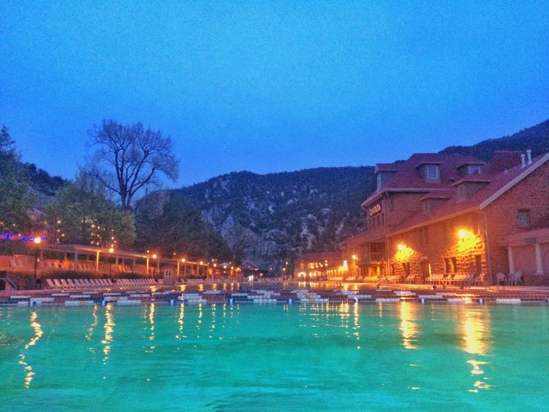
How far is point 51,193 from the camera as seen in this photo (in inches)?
2862

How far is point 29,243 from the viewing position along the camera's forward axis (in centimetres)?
2358

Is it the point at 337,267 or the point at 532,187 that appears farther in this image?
the point at 337,267

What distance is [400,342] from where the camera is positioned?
21.9 feet

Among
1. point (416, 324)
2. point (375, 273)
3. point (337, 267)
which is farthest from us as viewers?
point (337, 267)

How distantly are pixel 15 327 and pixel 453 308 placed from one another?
10.8 meters

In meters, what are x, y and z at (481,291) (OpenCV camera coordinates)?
(7.87, 3.25, 16.28)

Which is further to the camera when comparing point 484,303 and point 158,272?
point 158,272

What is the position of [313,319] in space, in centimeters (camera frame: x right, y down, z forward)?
(90, 260, 981)

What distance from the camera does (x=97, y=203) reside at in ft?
111

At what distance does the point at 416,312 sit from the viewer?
11.0 meters

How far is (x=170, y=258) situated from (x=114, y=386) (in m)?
42.4

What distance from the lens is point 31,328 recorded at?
8617 millimetres

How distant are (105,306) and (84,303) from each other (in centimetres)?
129

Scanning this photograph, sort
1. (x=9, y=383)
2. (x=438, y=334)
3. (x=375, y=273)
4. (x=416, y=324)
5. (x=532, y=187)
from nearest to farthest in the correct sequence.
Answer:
(x=9, y=383) → (x=438, y=334) → (x=416, y=324) → (x=532, y=187) → (x=375, y=273)

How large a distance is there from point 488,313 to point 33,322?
10.8 meters

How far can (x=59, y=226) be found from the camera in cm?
3275

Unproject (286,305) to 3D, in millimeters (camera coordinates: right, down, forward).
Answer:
(388, 3226, 13836)

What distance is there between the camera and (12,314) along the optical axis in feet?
37.5

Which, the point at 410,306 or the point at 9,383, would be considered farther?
the point at 410,306

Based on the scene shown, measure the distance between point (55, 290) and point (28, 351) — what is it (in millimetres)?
16282

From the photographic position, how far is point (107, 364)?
5.28 meters

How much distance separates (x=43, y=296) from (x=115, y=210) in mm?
20107
